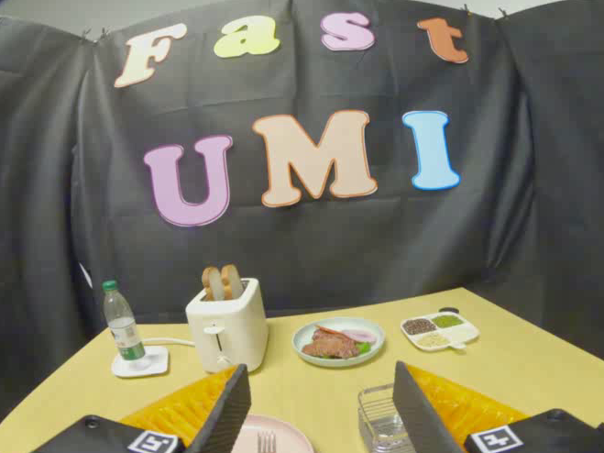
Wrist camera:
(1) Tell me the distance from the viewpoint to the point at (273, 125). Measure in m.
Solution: approx. 0.869 metres
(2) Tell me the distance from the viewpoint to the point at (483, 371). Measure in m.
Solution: approx. 0.421 metres
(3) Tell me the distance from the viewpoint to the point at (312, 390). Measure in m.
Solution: approx. 0.469 metres
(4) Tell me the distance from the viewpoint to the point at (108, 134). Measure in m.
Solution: approx. 0.860 metres
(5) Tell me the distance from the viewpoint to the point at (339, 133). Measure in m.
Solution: approx. 0.872 metres
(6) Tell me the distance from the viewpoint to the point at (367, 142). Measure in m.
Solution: approx. 0.873 metres
